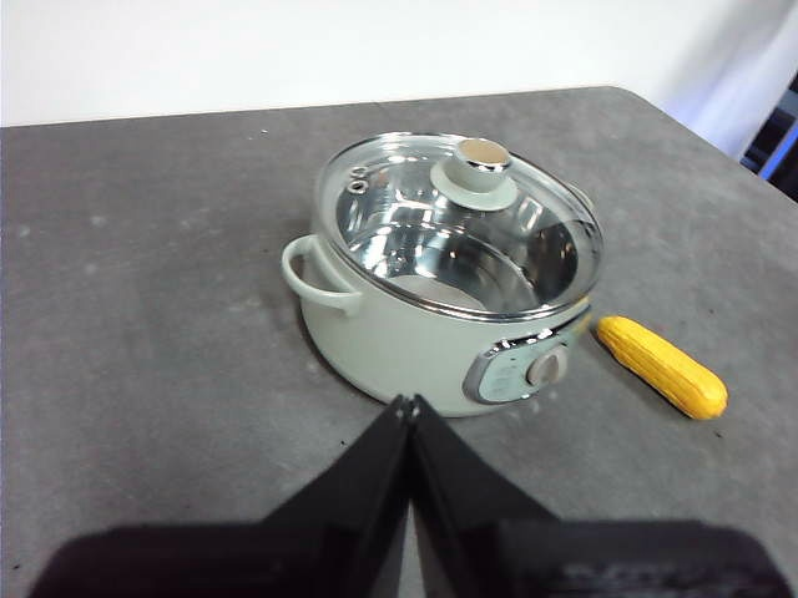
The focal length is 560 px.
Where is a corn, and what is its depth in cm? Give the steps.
Pixel: (661, 364)
Endpoints: (647, 383), (675, 347)
Span in the image = sqrt((675 - 647)^2 + (383 - 347)^2) = 46 px
Physical span: about 4.3 cm
Distance from the camera = focal length * physical span / span in the image = 560 * 4.3 / 46 = 52.3 cm
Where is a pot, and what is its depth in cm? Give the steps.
Pixel: (412, 338)
Endpoints: (315, 211), (574, 338)
Span in the image = sqrt((574 - 315)^2 + (338 - 211)^2) = 288 px
Physical span: about 21.7 cm
Distance from the camera = focal length * physical span / span in the image = 560 * 21.7 / 288 = 42.2 cm
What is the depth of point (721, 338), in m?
0.624
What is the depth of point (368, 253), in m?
0.532
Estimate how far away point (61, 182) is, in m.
0.601
